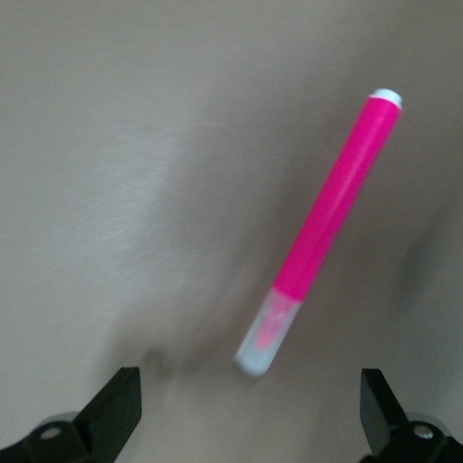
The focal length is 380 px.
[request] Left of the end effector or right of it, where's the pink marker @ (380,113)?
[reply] Right.
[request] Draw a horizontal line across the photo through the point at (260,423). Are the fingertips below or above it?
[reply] Above.
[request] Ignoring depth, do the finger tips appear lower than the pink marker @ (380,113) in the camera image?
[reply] Yes.
